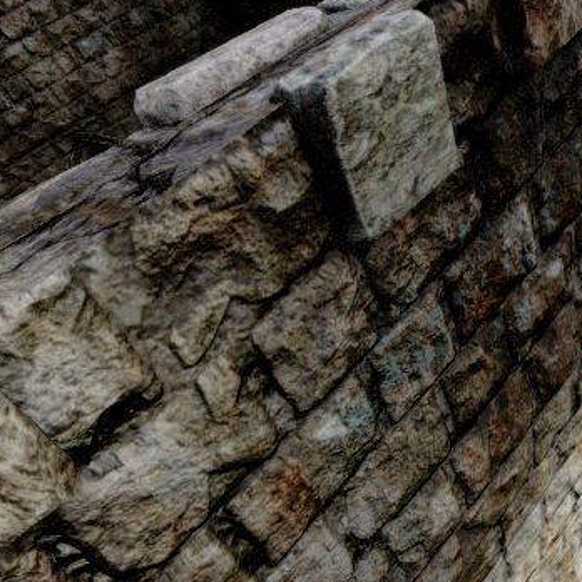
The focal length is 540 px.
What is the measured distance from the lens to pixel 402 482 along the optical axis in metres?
2.07

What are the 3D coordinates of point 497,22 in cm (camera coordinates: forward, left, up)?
(154, -63, 82)

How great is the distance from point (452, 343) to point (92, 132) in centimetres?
980

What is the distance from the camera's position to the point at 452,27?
1.43 m

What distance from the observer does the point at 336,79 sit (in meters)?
1.16

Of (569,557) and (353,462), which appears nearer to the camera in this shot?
(353,462)

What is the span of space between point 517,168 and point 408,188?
0.73m

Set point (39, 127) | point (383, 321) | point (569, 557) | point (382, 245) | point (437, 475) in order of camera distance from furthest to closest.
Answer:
point (39, 127) > point (569, 557) > point (437, 475) > point (383, 321) > point (382, 245)

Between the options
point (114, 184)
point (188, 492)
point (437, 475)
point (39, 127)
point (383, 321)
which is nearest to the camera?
point (114, 184)

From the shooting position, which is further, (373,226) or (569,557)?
(569,557)

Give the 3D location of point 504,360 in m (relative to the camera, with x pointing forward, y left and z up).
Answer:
(2.28, -0.91, -0.29)

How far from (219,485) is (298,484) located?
31cm

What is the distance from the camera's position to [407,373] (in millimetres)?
1873

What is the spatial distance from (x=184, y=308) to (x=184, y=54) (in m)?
10.7

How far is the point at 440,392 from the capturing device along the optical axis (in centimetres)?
205

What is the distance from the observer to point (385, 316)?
1.68 metres

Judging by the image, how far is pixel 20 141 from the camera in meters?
9.40

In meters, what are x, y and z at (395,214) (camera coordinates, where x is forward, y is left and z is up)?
(1.41, -0.28, 0.21)

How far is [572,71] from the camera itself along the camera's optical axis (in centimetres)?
191

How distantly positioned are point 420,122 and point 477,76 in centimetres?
39

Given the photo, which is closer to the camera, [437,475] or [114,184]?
[114,184]

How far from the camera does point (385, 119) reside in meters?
1.27

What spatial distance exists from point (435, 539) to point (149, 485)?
152cm
